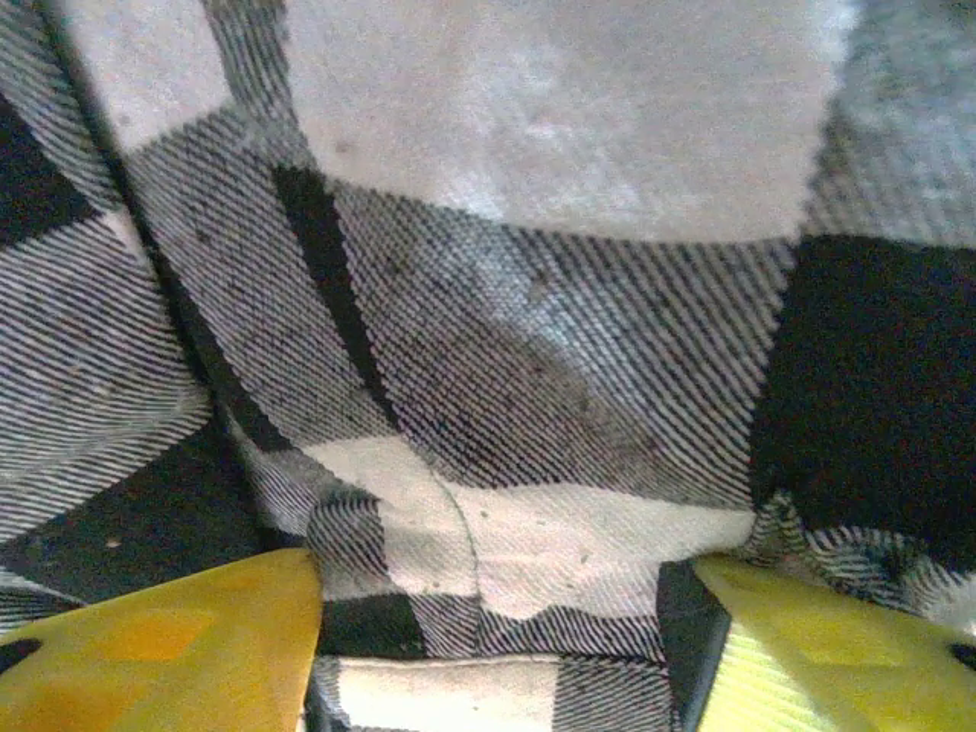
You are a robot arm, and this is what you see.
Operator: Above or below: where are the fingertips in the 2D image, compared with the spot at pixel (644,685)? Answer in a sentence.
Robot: The fingertips appear above the spot at pixel (644,685) in the 2D image.
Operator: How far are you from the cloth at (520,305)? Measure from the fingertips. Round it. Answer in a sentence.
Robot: From the end effector fingertips to the cloth at (520,305) it is 5 cm.
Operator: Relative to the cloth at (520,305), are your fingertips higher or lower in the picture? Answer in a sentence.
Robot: In the picture, the fingertips appear lower than the cloth at (520,305).
